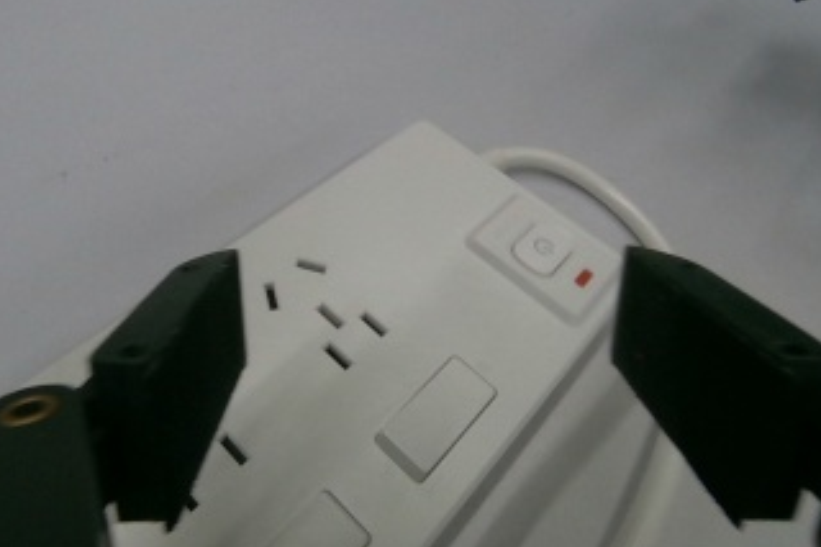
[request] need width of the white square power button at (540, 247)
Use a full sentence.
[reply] The breadth of the white square power button at (540, 247) is about 1.2 centimetres.
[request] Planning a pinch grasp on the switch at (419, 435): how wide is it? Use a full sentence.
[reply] The physical width of the switch at (419, 435) comes out to 1.3 centimetres.
